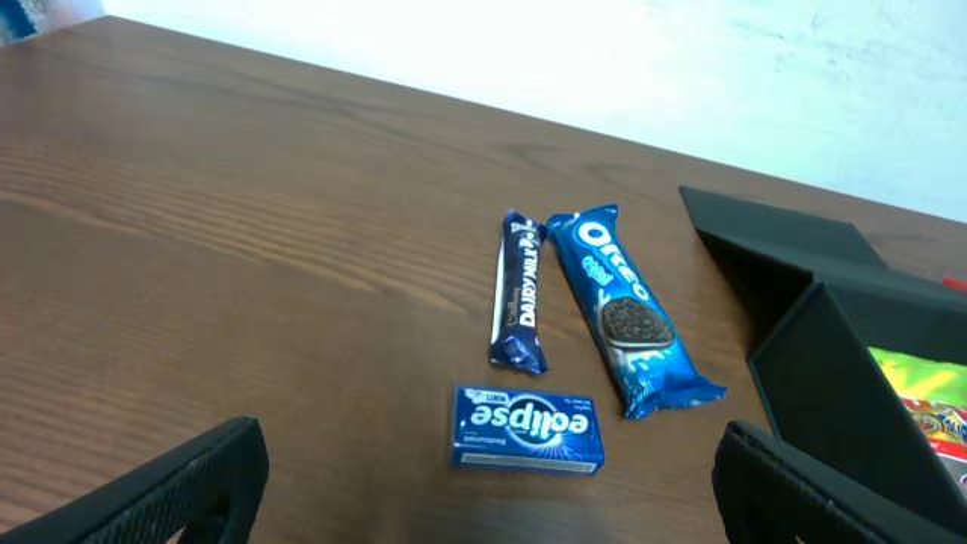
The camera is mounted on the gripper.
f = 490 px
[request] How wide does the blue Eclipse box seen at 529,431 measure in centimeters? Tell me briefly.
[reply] Just about 3.9 centimeters.
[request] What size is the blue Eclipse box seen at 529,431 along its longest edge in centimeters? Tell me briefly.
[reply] Approximately 7.5 centimeters.
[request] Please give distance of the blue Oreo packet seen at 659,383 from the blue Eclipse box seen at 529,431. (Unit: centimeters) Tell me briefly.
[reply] Just about 8.0 centimeters.
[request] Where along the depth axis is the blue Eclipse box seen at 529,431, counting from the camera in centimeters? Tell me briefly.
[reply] Roughly 24.6 centimeters.
